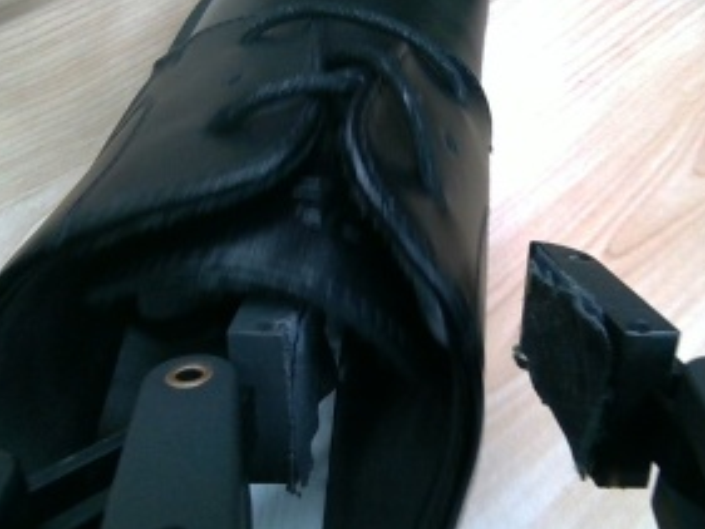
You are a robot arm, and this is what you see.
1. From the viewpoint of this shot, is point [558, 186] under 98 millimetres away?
No
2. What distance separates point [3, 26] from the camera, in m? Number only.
0.186
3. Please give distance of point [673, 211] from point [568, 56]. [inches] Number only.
3.0
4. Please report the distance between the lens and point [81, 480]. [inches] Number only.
2.6
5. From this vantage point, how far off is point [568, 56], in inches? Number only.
8.7
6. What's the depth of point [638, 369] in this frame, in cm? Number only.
7.3
